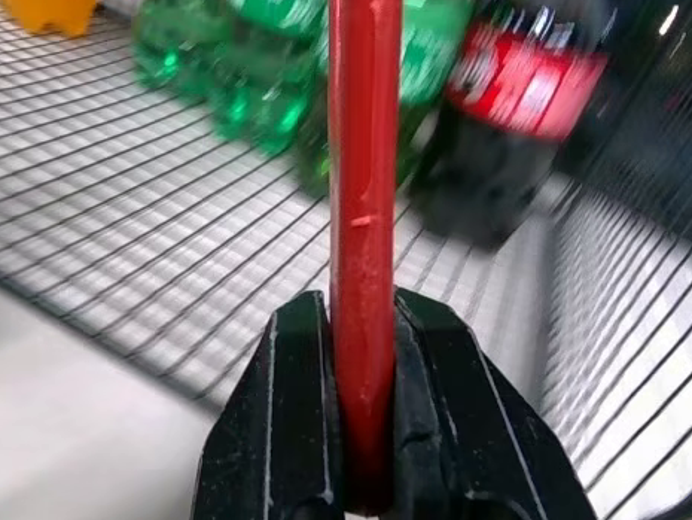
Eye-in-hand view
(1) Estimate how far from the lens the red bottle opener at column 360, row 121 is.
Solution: Depth: 2.5 inches.
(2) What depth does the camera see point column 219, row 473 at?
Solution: Approximately 2.4 inches.
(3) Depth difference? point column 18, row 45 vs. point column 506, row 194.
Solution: 1.8 inches behind.
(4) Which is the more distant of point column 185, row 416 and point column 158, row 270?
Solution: It would be point column 158, row 270.
